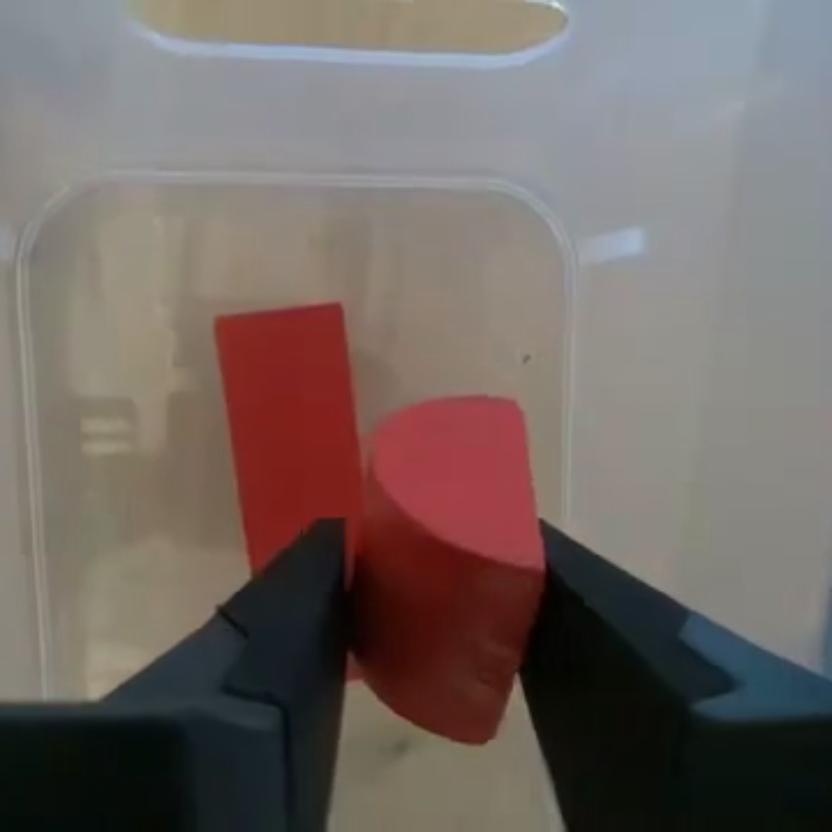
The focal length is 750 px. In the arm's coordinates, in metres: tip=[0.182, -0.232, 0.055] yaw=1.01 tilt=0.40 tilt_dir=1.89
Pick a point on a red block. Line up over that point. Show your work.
Red block: pixel (449, 558)
Spot straight below the gripper: (416, 552)
Error right in the image ≈ -0.005 m, after correcting for the viewing angle (in raw pixels, the point is right of the landing spot)
Error up in the image ≈ 0.005 m
Image right, in the arm's axes = (cos(yaw), sin(yaw)) = (cos(1.01), sin(1.01)) = (0.532, 0.847)
Image up, in the arm's axes = (-sin(yaw), cos(yaw)) = (-0.847, 0.532)
Move = error right × image right + error up × image up = -0.005 × (0.532, 0.847) + 0.005 × (-0.847, 0.532) = (-0.007, -0.002) m
Goal = tip + move = (0.182, -0.232) + (-0.007, -0.002) = (0.175, -0.234) m
Length of the move = √((-0.007)² + (-0.002)²) = 0.007 m
Lined up before the move (within 0.02 m)? 0.007 < 0.02, so yes
